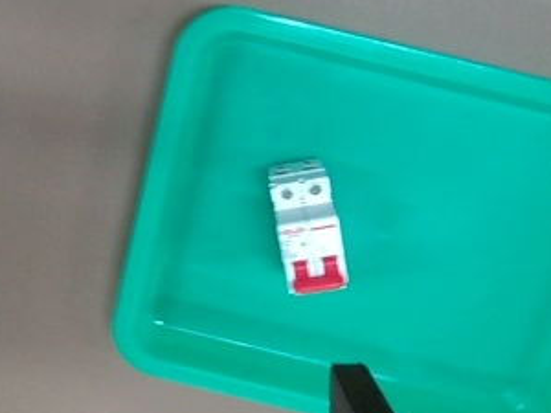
Distance of point (285, 338) from the lens? In mm, please.
Answer: 536 mm
is point (17, 390) behind point (122, 32) depth-wise
Yes or no?
Answer: yes
Give an estimate of the distance between point (15, 65) and point (300, 362). In mm, please.
Answer: 292 mm
Which would the camera see as farther away: point (15, 65) or point (300, 362)?
Answer: point (300, 362)
